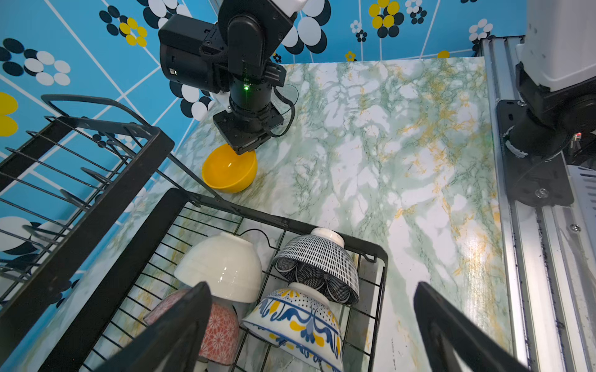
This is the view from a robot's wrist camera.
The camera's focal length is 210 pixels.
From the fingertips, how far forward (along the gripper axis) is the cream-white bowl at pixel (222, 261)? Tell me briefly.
Around 4.7 inches to go.
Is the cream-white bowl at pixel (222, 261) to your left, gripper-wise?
yes
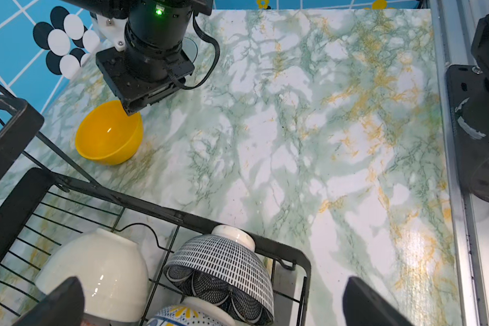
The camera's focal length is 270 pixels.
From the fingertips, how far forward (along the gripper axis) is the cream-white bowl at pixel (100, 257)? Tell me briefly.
Around 4.8 inches to go.
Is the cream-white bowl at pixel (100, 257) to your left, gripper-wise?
yes
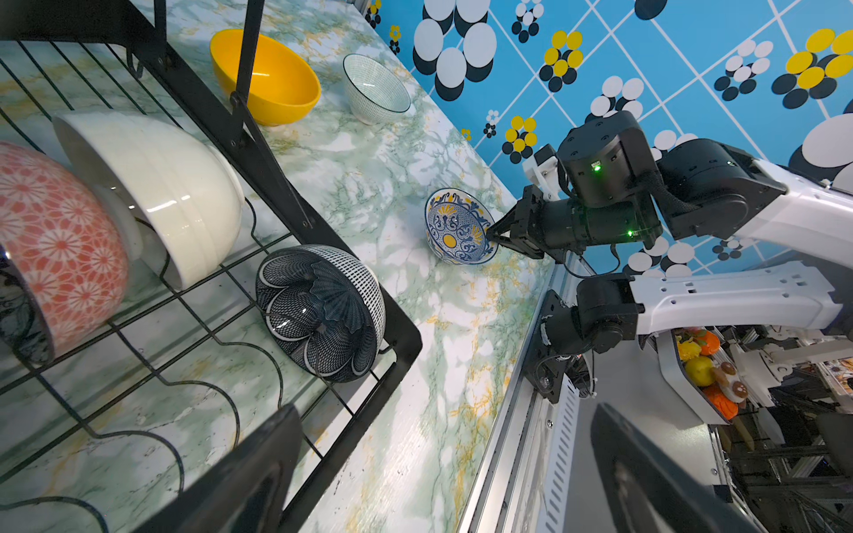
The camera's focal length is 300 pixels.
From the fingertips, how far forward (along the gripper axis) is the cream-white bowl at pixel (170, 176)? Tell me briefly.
Around 4.3 inches to go.
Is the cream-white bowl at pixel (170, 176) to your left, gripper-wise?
yes
